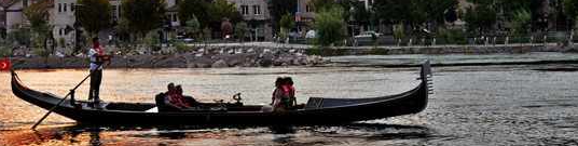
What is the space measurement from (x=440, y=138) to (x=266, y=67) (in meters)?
49.0

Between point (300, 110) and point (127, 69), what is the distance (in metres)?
52.6

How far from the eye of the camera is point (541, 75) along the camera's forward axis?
53251 millimetres

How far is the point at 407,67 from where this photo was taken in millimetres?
65319

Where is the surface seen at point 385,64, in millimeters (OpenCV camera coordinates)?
(5648, -505, 70334)

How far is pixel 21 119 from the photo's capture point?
35.2 meters

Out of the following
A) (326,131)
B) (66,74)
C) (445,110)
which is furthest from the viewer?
(66,74)

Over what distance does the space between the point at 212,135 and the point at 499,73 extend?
30324 mm

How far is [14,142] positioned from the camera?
93.3 ft

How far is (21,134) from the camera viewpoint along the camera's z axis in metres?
30.3

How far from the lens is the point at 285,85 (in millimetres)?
28277

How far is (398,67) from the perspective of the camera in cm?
6545

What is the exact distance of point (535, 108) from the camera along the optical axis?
3496cm

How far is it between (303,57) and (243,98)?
37.0 m

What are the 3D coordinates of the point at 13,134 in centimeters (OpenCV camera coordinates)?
(-691, 154, 3037)

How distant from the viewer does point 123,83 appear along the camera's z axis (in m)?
57.2

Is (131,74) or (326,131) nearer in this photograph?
(326,131)

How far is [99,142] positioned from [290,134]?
173 inches

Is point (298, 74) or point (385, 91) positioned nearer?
point (385, 91)

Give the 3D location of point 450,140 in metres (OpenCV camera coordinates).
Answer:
(3.62, 1.50, 26.94)

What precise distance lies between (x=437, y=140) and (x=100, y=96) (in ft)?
74.2

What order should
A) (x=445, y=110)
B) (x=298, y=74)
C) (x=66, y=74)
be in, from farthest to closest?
(x=66, y=74)
(x=298, y=74)
(x=445, y=110)

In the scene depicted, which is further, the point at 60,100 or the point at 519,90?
the point at 519,90
